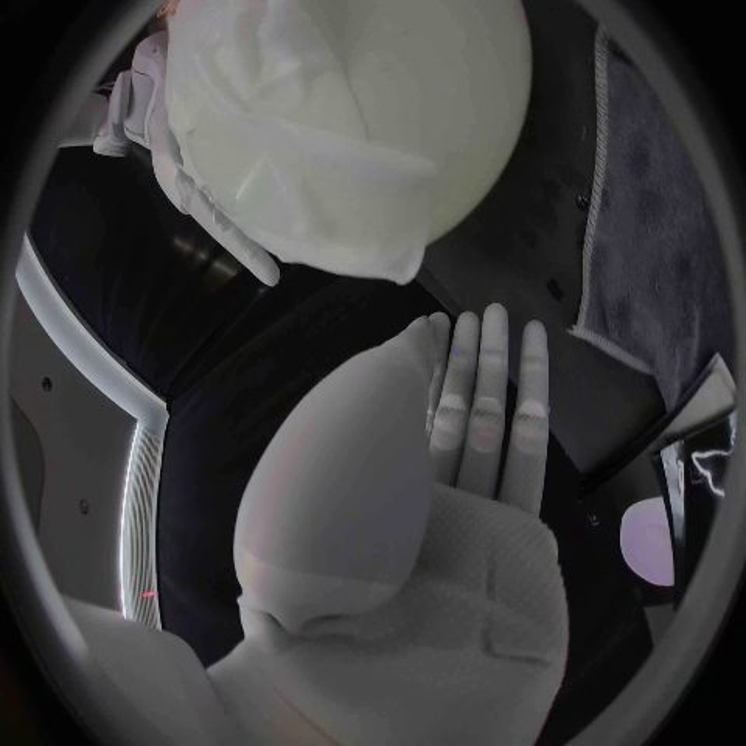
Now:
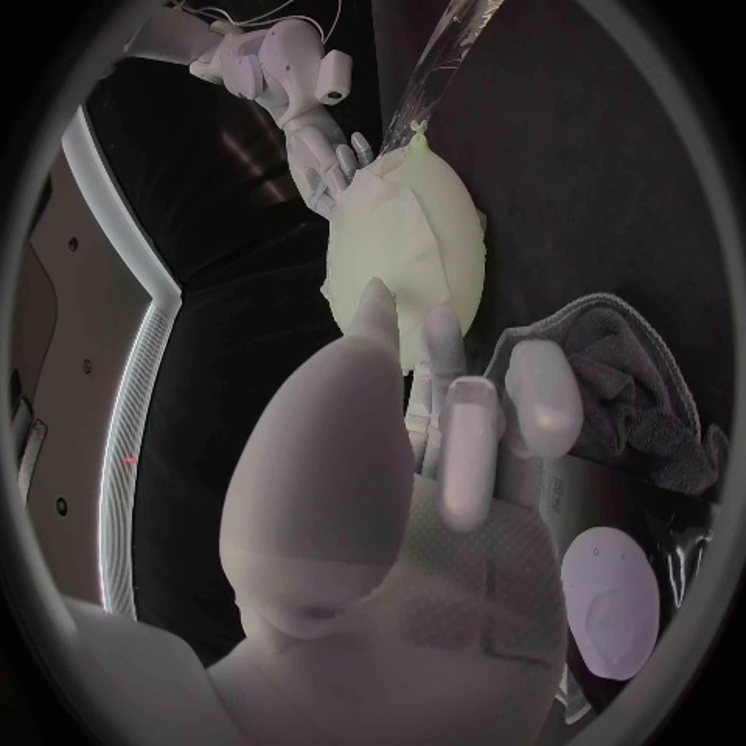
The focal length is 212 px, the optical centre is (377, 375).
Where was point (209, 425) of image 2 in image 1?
[213, 535]
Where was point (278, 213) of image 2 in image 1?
[235, 287]
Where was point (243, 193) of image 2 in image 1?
[197, 276]
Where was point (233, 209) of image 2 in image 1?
[192, 296]
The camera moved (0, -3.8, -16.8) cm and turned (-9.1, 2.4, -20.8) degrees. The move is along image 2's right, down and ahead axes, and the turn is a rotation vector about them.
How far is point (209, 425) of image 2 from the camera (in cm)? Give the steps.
Same point in image 1: (213, 535)
Lens distortion: too large to triangulate
Estimated depth ≈ 73.7 cm
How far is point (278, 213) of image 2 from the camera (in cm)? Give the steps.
Same point in image 1: (235, 287)
Lens distortion: too large to triangulate
Estimated depth ≈ 97.2 cm
